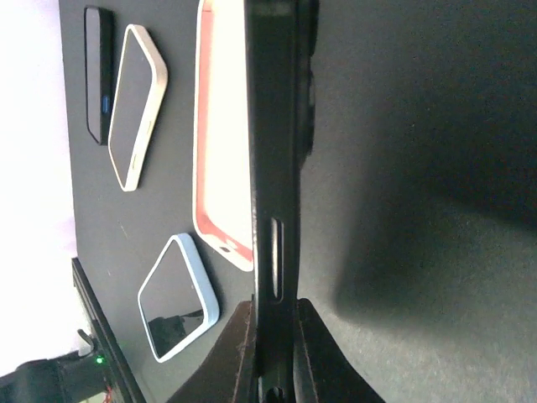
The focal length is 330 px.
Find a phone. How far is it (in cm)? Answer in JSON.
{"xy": [143, 79], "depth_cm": 26.8}
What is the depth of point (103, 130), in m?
0.39
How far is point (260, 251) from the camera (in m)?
0.06
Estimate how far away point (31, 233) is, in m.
0.69
